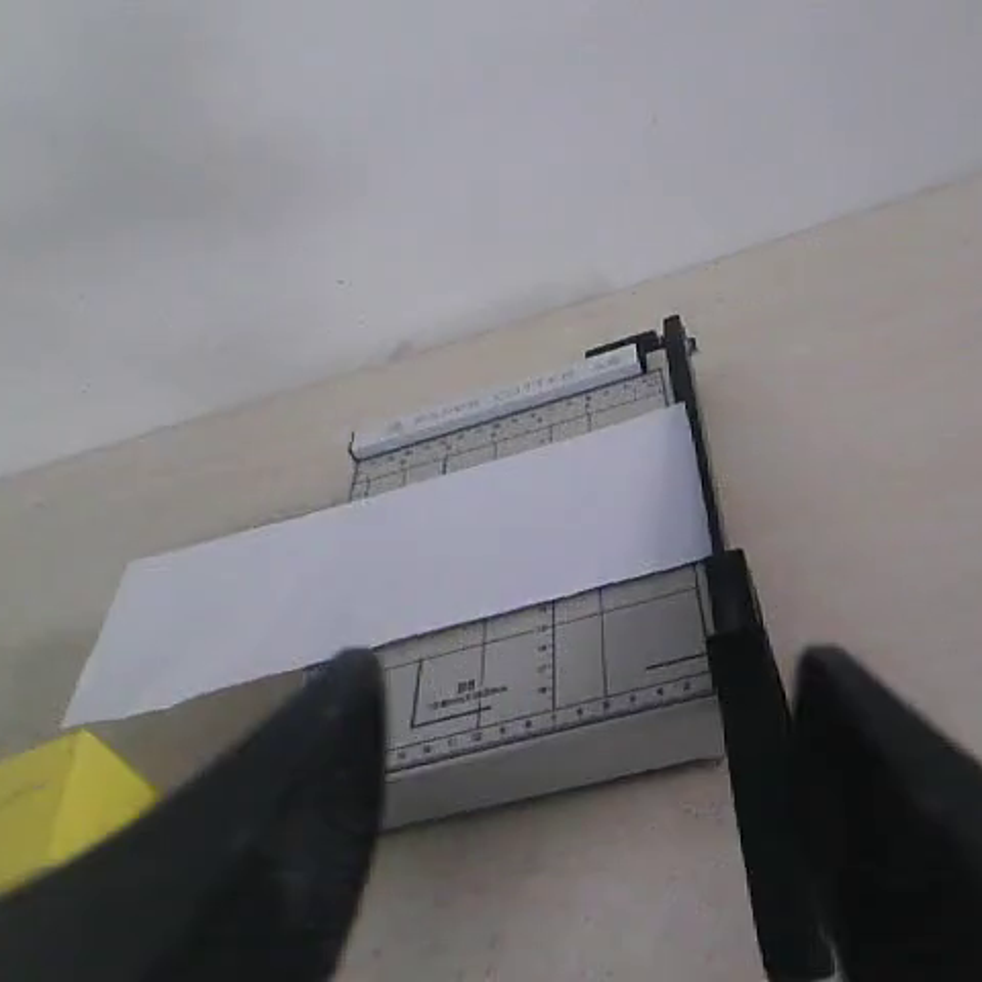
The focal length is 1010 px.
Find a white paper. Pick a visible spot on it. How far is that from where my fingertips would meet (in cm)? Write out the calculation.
Where the fingertips would meet: pixel (589, 713), depth ≈ 12.0 cm
White paper: pixel (559, 520), depth ≈ 44.3 cm
Forward = object depth - fingertip depth = 44.3 - 12.0 = 32.3 cm
Right of the fingertips ≈ -1.5 cm
Down from the fingertips ≈ 0.1 cm
Straight-line distance = √(forward² + right² + down²) = √(32.3² + (-1.5)² + 0.1²) = 32.3 cm
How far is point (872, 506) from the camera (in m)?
0.446
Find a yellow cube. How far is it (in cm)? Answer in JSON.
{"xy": [27, 813], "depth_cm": 37.7}
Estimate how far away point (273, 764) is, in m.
0.088
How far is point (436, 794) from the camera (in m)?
0.380
